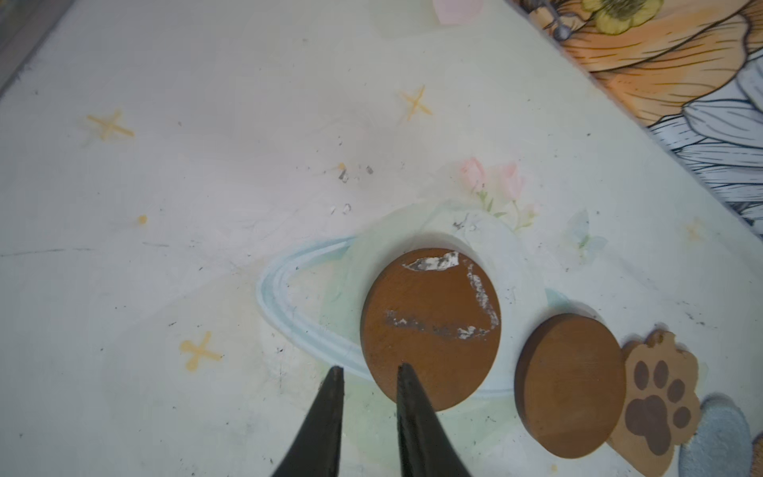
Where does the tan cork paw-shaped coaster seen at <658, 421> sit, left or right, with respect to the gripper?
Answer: Confirmed: right.
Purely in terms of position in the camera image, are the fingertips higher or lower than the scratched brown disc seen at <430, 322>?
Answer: In the camera image, the fingertips appear lower than the scratched brown disc seen at <430, 322>.
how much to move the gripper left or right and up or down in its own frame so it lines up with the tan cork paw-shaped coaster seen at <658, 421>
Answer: The gripper should go 0.274 m to the right and 0.179 m down.
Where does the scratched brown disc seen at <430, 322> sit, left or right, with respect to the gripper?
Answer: Confirmed: right.
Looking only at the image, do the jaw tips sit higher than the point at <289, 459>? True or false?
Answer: True.
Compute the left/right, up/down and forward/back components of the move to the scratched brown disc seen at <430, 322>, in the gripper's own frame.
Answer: In the end effector's own frame, reaching the scratched brown disc seen at <430, 322> takes a move of 0.044 m to the right, 0.055 m down and 0.083 m forward.
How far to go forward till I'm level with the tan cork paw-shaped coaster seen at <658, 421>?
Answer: Approx. 0.087 m.
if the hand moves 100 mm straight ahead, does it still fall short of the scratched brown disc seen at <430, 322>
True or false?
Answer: false
